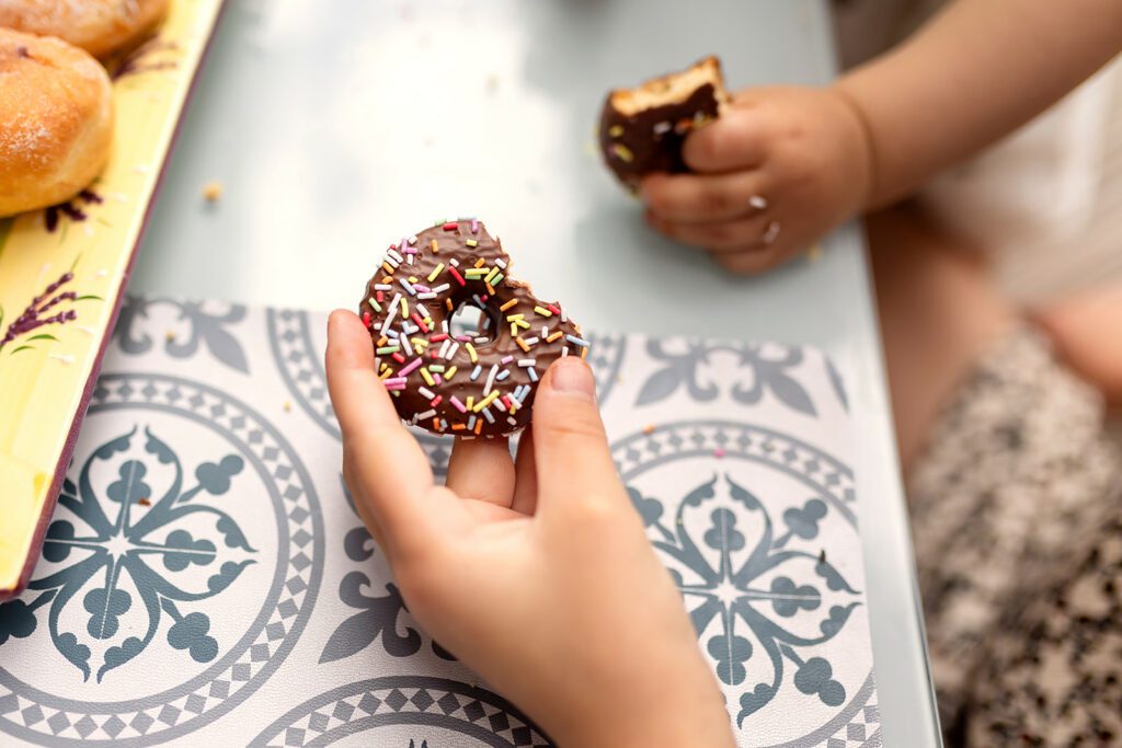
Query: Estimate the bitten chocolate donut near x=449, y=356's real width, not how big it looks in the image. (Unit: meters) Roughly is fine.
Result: 0.06 meters
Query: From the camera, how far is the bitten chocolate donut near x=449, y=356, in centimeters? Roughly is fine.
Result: 30 centimeters
